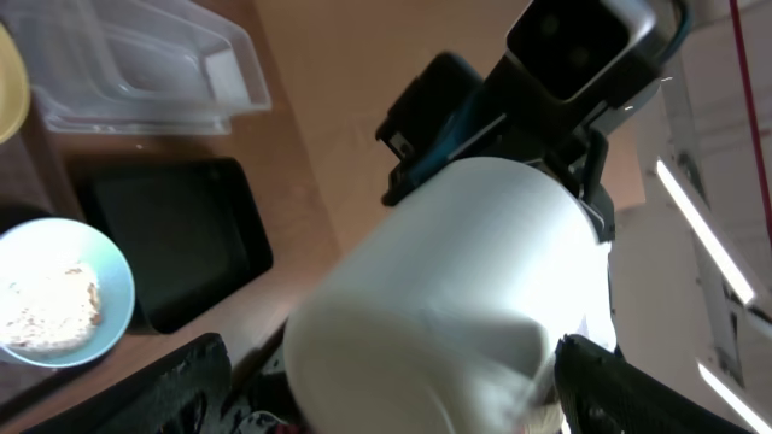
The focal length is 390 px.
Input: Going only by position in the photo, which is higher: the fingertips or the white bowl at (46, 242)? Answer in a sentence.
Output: The white bowl at (46, 242) is higher in the photo.
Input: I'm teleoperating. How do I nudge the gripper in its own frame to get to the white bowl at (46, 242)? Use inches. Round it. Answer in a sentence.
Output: The hand-frame displacement from the fingertips to the white bowl at (46, 242) is 12 in to the left, 4 in down and 9 in forward.
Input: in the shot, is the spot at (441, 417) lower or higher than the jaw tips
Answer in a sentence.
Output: The spot at (441, 417) is lower in the shot.
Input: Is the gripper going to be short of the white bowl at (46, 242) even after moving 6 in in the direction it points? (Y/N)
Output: Y.
